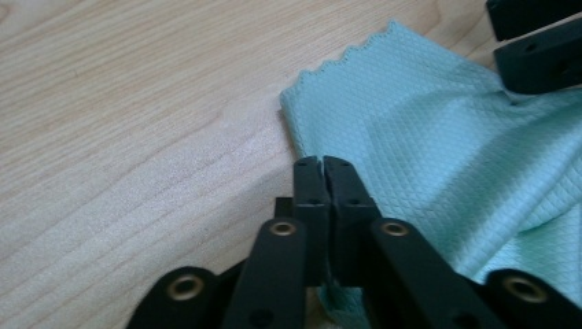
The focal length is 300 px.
Depth of point [70, 114] minus depth of point [37, 289] in centimeters?
=> 2
What distance is there between point [487, 206] and point [70, 114] in centimeters?
=> 15
What's the camera depth reading for point [257, 217] in centimeters?
=> 11
How far is it from point [266, 156] over to point [37, 289] in centimeters?
=> 9
Estimate the distance between the camera and point [487, 206]. (in centimeters)
=> 9
What distance is point [266, 156] from the camera at in centimeters?
=> 12
What's the spatial distance between point [257, 217] and point [159, 192] in centimeters?
=> 4
